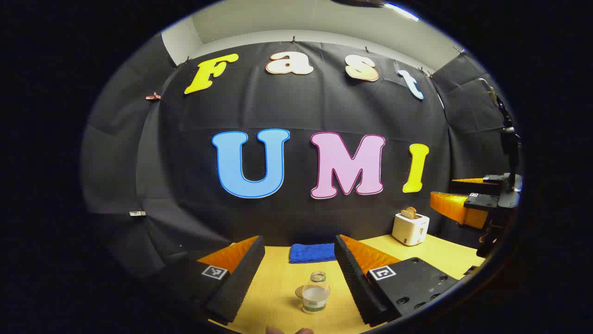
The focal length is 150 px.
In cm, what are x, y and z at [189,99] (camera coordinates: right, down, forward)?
(-57.8, -41.9, 53.6)

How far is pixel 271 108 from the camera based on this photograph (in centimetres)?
57.3

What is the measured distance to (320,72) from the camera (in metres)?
0.574

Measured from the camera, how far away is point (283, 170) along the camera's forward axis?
0.591m

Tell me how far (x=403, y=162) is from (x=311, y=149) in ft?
1.620

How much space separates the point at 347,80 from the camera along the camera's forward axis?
0.586 metres

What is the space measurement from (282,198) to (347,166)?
1.005 ft

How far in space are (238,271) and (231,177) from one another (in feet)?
1.821

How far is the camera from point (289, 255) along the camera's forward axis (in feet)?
1.897

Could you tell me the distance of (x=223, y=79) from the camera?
0.543 meters

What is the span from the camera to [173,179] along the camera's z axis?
560 millimetres

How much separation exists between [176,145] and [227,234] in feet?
1.838

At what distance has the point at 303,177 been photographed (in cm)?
60.2

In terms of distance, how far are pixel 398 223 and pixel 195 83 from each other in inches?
55.65

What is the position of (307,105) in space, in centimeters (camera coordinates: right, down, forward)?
(3.3, -30.9, 58.2)

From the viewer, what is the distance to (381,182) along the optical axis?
63.6cm

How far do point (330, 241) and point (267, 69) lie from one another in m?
1.007

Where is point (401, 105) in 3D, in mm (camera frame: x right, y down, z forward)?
(562, -409, 612)
